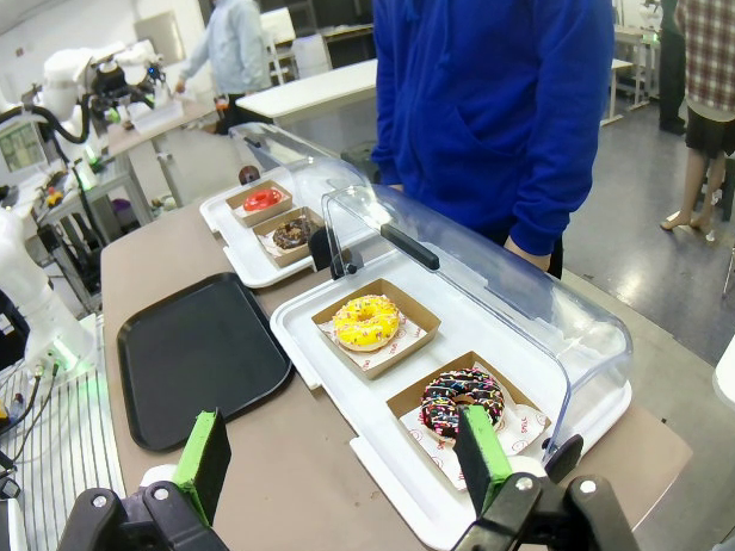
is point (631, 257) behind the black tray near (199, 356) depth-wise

yes

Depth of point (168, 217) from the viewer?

108.7cm or so.

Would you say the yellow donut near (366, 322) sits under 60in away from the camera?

yes

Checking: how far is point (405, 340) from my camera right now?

It's 58.1cm away.

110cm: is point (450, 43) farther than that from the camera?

no

